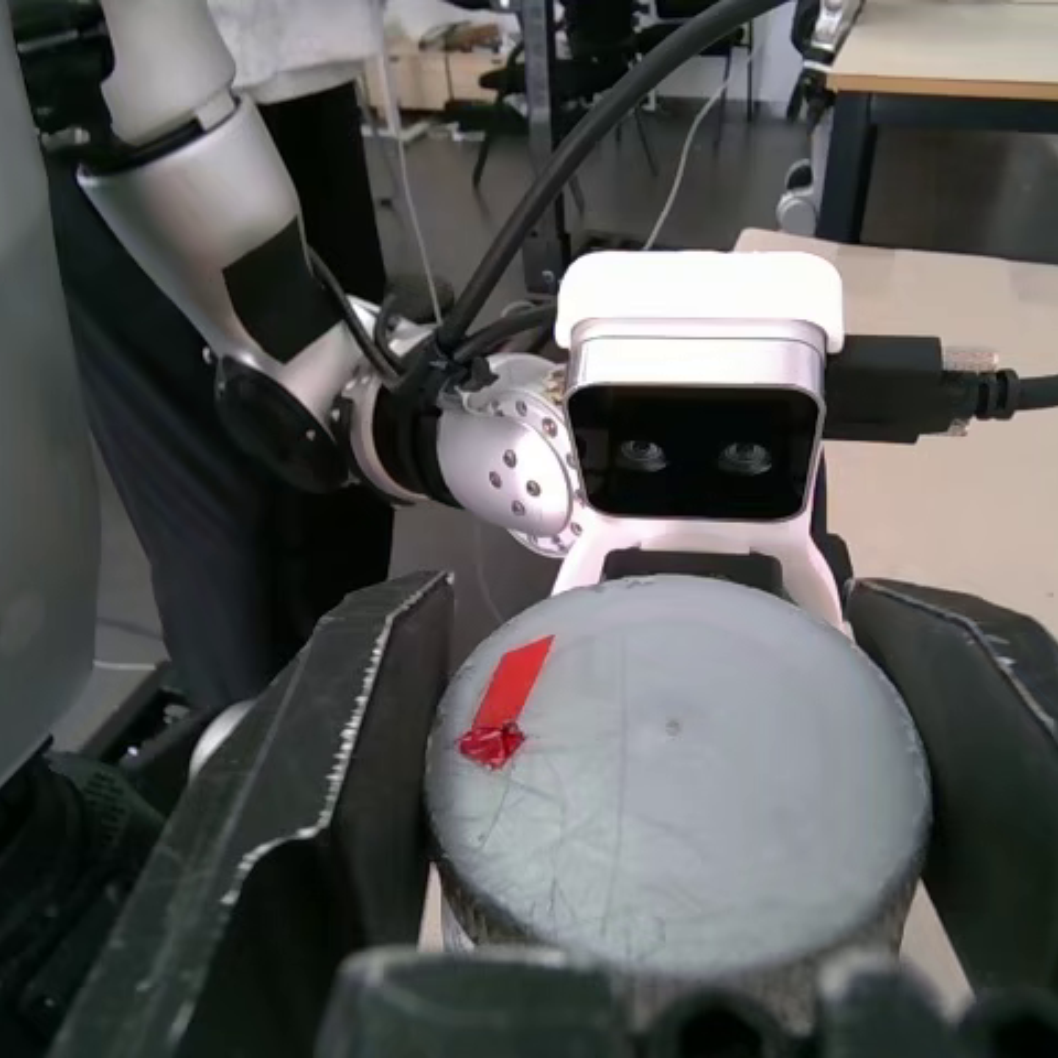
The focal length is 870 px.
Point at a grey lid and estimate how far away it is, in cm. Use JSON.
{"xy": [706, 810], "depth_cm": 7.4}
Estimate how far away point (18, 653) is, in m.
0.246
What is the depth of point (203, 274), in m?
0.298
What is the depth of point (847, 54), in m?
1.263
